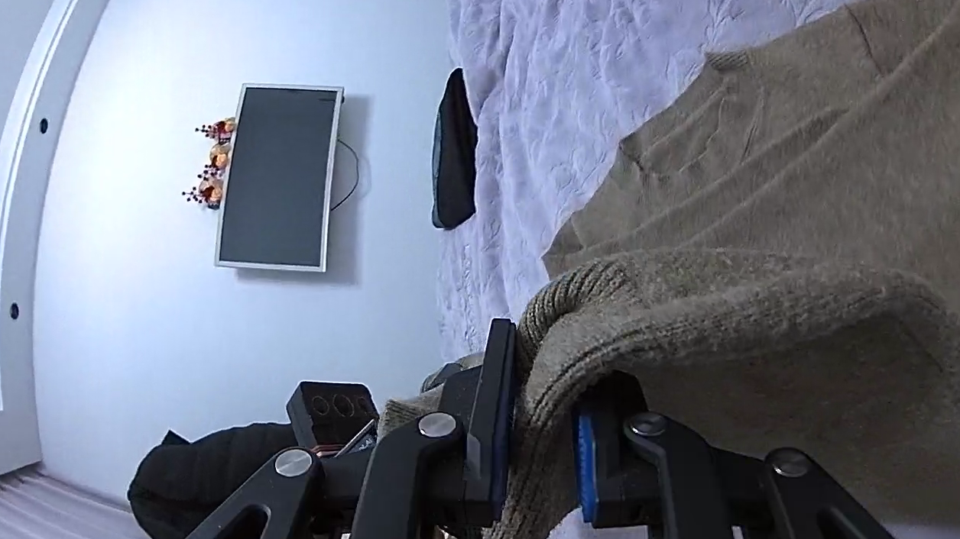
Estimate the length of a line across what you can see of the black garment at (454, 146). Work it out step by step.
Actual size ≈ 32.4 cm
Edges: (452, 228), (457, 68)
Apparent size = √((457 − 452)² + (228 − 68)²) = 160 px
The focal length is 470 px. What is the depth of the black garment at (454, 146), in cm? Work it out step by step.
Distance from the camera = focal length × actual size / apparent size = 470 × 32.4 / 160 = 95.2 cm
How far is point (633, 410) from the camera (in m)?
0.086
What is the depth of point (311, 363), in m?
1.417
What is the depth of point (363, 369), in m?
1.485
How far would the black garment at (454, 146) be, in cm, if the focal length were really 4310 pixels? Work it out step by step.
Distance from the camera = focal length × actual size / apparent size = 4310 × 32.4 / 160 = 872.8 cm
